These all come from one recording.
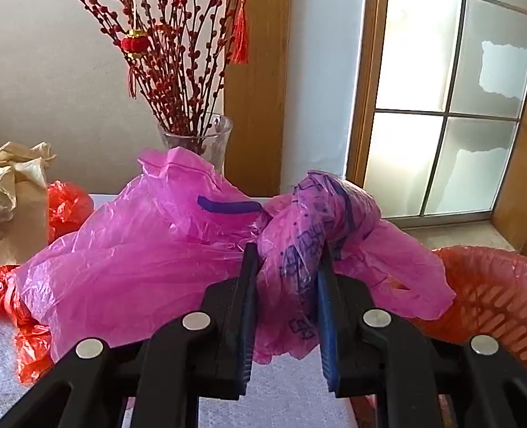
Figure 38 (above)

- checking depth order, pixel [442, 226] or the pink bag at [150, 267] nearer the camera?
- The pink bag at [150, 267]
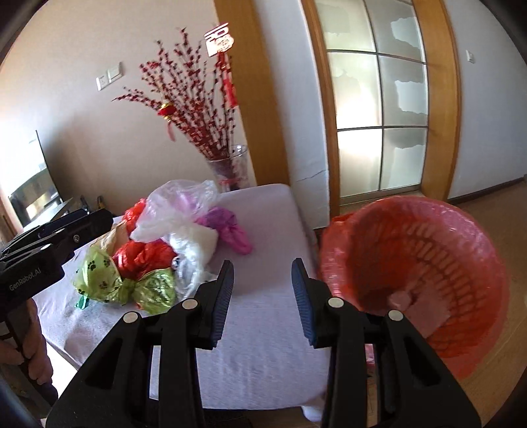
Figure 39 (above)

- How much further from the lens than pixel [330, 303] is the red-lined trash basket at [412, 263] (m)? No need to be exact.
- Approx. 0.24 m
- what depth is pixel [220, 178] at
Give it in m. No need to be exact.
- Approx. 0.60 m
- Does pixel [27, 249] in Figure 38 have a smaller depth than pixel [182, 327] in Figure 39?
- No
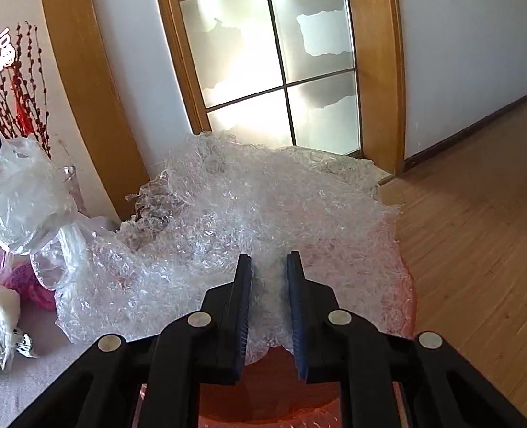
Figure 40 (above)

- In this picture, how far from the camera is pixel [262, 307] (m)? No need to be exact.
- Approx. 0.11 m
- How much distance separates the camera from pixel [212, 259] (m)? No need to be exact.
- Approx. 0.13 m
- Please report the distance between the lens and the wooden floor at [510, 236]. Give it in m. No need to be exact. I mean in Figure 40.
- Approx. 0.99 m
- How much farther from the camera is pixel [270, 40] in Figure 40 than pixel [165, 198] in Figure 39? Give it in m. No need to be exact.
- 0.93 m
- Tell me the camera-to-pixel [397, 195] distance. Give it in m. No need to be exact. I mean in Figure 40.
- Approx. 1.42 m
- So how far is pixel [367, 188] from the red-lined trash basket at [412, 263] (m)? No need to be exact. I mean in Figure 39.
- Approx. 1.20 m
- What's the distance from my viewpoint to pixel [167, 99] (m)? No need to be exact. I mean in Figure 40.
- Approx. 0.88 m
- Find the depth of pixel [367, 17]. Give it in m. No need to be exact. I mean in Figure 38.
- Approx. 0.79 m
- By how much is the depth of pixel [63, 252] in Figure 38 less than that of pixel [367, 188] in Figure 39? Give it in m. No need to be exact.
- 1.25 m
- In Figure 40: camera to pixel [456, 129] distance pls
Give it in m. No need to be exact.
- Approx. 1.65 m
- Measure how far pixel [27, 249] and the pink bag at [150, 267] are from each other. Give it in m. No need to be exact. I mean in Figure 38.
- Approx. 0.11 m
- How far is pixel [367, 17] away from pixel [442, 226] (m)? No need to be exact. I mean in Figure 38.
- Approx. 1.15 m
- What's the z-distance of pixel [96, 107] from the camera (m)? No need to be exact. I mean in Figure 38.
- Approx. 0.90 m
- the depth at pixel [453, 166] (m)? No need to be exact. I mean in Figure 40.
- Approx. 1.51 m
